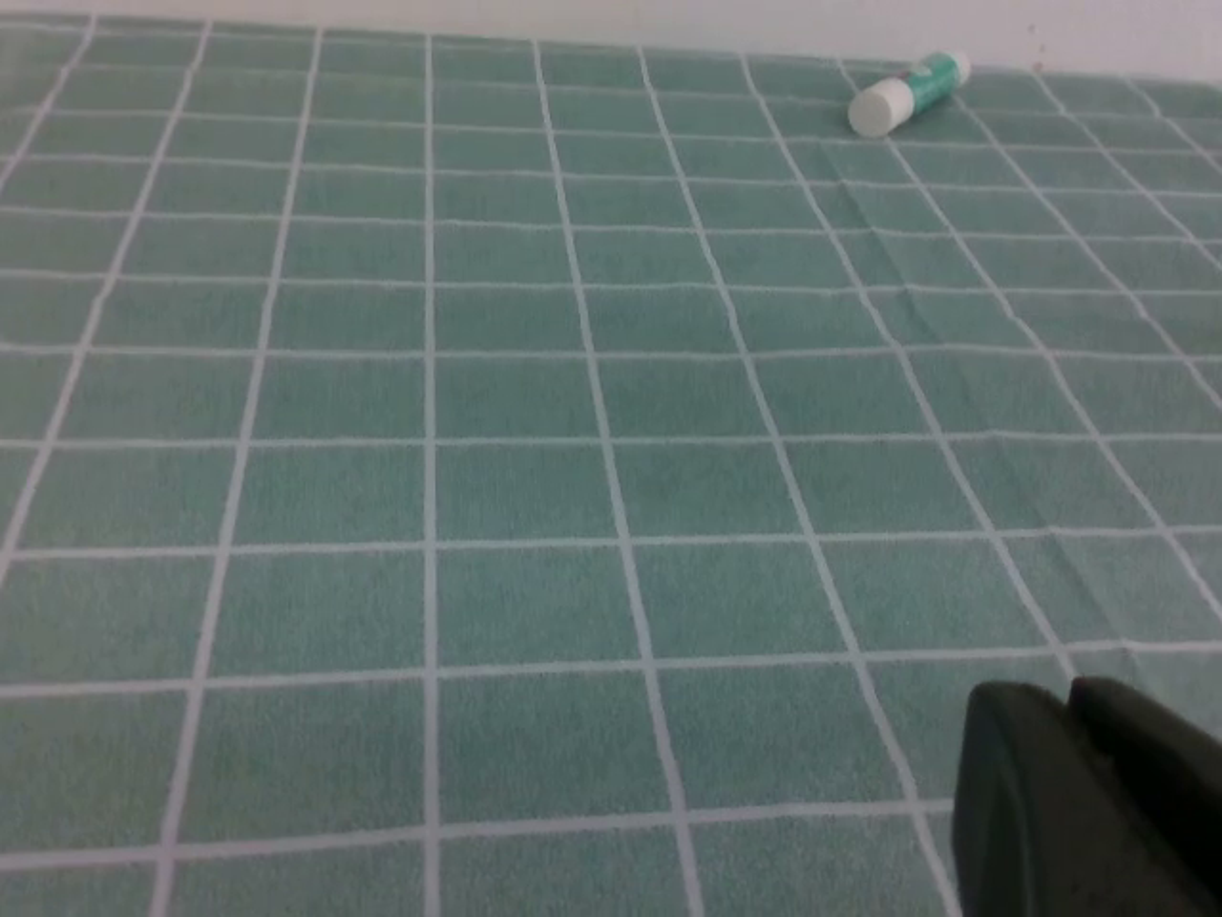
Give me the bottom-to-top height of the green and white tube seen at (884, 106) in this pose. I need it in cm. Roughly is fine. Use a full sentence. In this pose, the height of the green and white tube seen at (884, 106) is 2 cm.
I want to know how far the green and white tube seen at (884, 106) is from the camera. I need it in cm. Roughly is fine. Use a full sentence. The green and white tube seen at (884, 106) has a depth from the camera of 49 cm.
